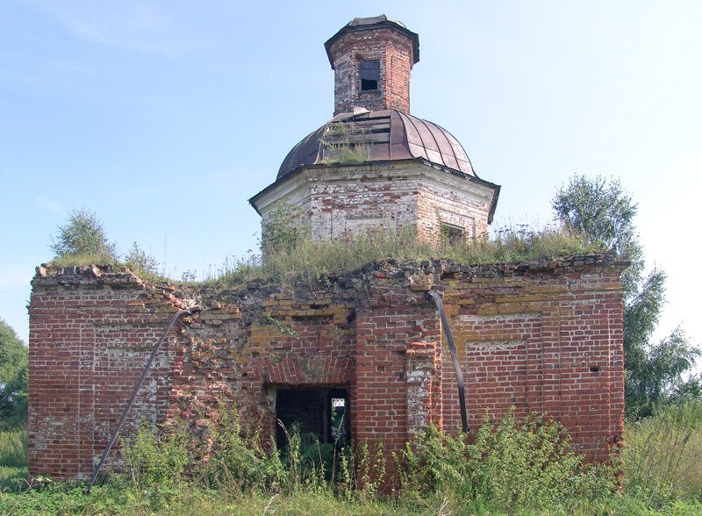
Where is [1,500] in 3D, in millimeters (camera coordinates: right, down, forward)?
(-3641, 2526, 6840)

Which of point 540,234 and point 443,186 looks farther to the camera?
point 443,186

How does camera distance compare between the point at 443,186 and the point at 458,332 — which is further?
the point at 443,186

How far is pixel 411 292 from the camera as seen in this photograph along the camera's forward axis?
7168mm

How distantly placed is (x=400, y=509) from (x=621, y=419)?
278 centimetres

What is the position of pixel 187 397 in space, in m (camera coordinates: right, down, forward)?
(-1.91, 1.62, 7.65)

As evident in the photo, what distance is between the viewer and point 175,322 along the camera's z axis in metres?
7.94

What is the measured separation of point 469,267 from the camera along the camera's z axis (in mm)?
7598

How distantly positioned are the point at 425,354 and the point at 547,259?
1815 millimetres

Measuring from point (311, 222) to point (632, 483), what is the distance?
22.3 feet

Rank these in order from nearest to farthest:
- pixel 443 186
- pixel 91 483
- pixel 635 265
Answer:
pixel 91 483
pixel 443 186
pixel 635 265

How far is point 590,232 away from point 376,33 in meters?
9.79

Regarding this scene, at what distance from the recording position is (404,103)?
560 inches

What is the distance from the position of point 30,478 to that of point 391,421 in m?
4.44

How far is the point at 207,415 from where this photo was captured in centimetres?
757

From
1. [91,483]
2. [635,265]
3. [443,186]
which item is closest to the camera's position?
[91,483]

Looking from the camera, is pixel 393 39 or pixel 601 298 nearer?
pixel 601 298

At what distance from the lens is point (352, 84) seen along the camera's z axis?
14.1 metres

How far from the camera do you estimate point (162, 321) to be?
8008mm

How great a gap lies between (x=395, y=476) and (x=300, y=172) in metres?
6.60

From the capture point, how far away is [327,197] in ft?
39.2

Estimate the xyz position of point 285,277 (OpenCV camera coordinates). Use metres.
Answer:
(-0.79, 0.24, 7.92)

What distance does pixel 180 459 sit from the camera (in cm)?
705
